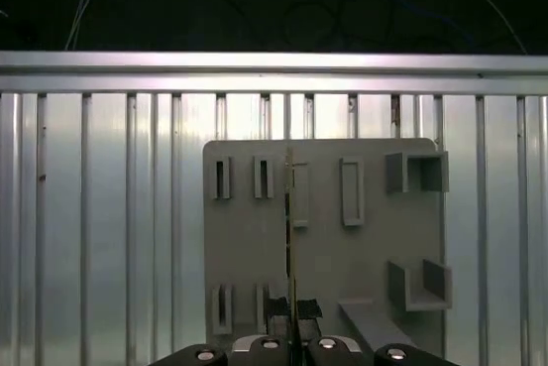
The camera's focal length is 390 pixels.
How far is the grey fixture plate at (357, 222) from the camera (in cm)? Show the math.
Real size ≈ 21.2 cm
Edges: (204, 248), (442, 245)
Size in the image = √((442 − 204)² + (248 − 245)²) = 238 px
Distance = focal length × real size / size in the image = 390 × 21.2 / 238 = 34.7 cm
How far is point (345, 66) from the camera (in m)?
0.357
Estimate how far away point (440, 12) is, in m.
1.228
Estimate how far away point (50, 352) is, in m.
0.342
